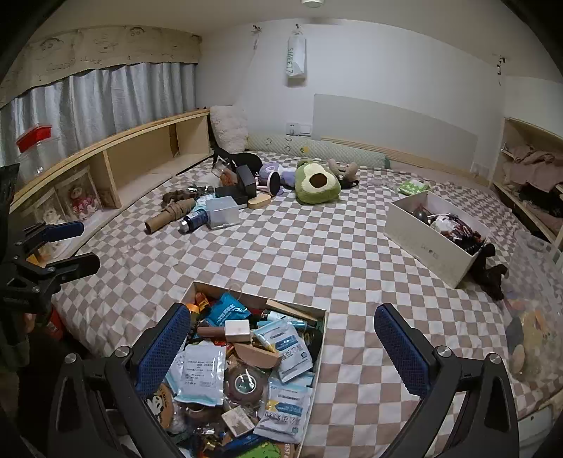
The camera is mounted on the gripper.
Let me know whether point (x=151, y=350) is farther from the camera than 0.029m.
yep
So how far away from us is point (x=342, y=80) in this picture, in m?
1.032
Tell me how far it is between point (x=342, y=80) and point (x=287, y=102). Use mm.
390
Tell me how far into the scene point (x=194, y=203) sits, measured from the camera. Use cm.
72.9
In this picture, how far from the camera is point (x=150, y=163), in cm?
102.8
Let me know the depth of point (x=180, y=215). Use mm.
688
